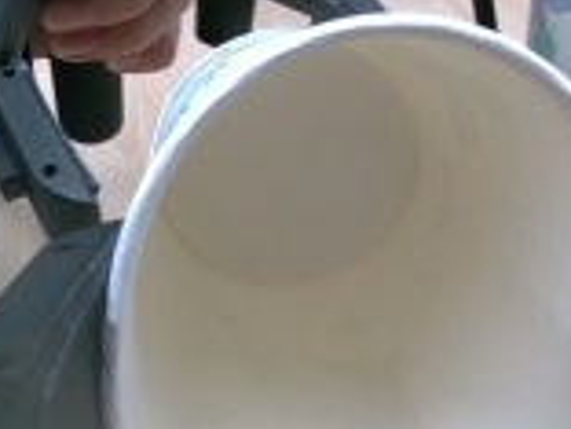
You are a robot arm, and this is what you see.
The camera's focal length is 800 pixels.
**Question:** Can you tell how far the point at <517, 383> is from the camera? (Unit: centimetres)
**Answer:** Maybe 11.1 centimetres.

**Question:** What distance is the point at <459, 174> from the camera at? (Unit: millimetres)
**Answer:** 134 millimetres from the camera.

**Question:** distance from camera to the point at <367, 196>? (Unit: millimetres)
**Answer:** The depth is 157 millimetres.

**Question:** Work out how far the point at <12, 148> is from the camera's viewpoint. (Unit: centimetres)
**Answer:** It's about 15.7 centimetres away.

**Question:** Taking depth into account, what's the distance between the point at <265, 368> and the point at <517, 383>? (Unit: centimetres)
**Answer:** Approximately 4.5 centimetres.

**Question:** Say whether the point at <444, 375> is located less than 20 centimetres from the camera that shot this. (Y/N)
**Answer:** Y

